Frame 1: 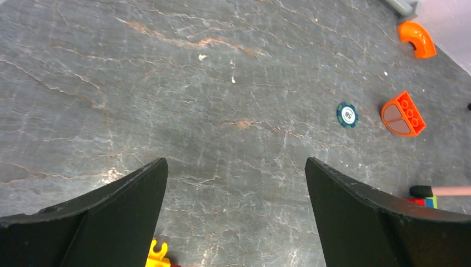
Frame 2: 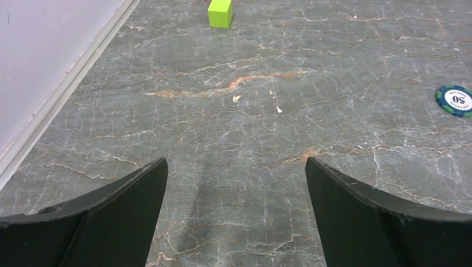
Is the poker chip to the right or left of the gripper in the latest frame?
right
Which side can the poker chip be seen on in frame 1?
right
